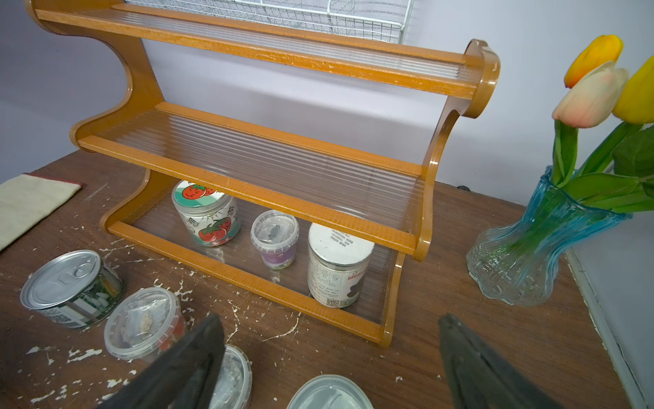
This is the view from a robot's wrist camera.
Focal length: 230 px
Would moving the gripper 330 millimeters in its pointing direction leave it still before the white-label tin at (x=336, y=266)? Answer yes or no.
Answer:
No
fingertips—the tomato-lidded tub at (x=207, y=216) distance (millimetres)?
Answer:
311 millimeters
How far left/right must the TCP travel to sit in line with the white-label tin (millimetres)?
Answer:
Right by 8 millimeters
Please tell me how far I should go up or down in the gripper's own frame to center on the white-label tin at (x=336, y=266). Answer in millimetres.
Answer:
Down by 94 millimeters
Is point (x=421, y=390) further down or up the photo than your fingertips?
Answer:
Down
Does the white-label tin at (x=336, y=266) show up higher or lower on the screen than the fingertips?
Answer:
Higher
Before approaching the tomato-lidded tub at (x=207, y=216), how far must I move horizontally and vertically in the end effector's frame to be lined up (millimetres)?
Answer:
Left by 186 millimeters; down by 89 millimeters
